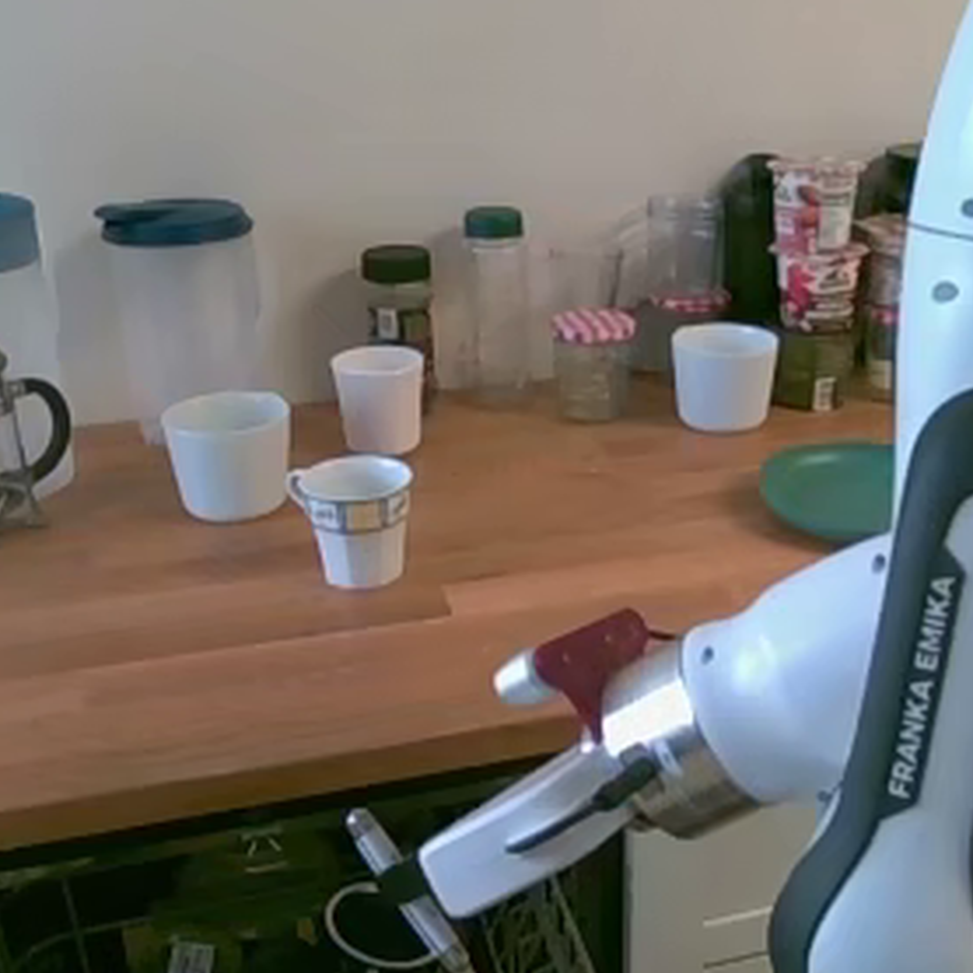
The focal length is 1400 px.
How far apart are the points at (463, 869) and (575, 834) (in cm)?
5.1
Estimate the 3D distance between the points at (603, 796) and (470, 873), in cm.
6.8
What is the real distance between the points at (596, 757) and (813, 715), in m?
0.10
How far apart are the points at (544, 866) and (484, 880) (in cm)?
2.8
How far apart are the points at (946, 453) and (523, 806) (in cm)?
22.8
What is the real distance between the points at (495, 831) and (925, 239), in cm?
29.3
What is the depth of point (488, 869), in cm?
58.6
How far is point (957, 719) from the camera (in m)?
0.49
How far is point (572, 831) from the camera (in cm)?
58.1
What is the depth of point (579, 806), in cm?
56.8
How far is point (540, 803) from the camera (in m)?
0.58
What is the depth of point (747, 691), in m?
0.59
